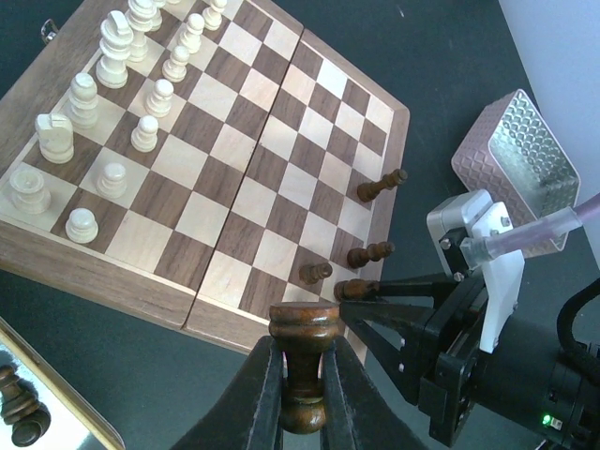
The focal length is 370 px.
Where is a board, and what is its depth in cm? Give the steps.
Location: (240, 199)
Opposite edges: (98, 83), (359, 276)
Size in the image = sqrt((359 - 98)^2 + (276 - 83)^2) = 325 px
Real size ≈ 23.4 cm
Distance from the camera = focal length * real size / size in the image = 370 * 23.4 / 325 = 26.6 cm
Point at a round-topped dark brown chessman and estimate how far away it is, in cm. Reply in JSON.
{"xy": [367, 191], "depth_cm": 32.1}
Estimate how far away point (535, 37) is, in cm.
68.3
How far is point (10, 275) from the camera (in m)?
0.206
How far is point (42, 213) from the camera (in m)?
0.201
